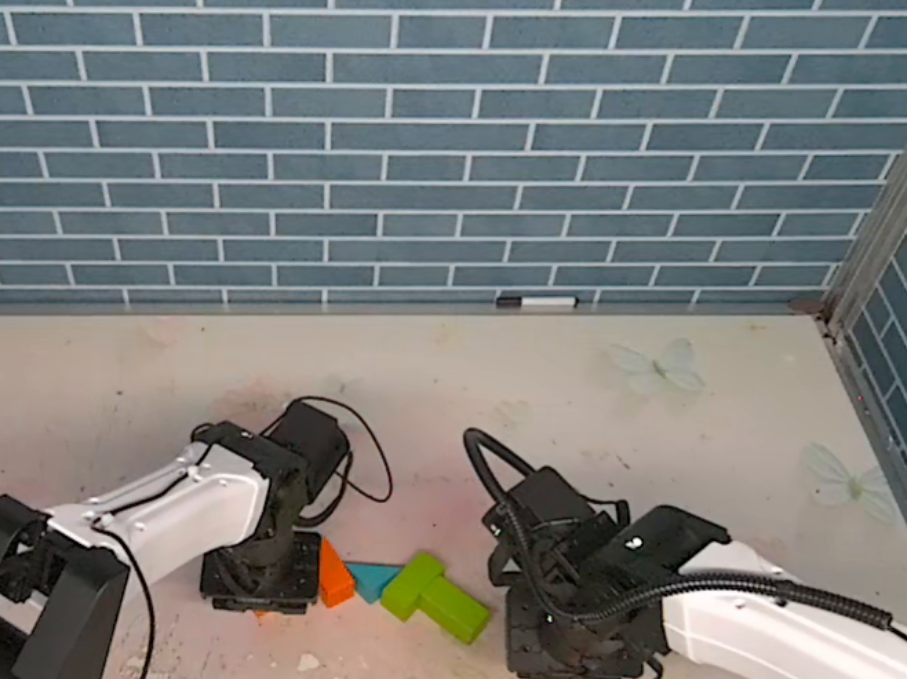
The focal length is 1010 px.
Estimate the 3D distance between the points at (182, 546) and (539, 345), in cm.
69.9
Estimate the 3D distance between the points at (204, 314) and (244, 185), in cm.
19.8
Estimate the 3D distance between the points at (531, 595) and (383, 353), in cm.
48.0
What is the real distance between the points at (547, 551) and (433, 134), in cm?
55.6
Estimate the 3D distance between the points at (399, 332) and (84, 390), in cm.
37.4
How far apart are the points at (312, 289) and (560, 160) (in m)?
0.34
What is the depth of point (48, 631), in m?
0.53
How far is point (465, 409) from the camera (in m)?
1.15
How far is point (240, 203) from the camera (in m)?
1.15
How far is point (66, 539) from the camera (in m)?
0.56
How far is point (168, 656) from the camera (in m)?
0.95
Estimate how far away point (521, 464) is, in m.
0.79
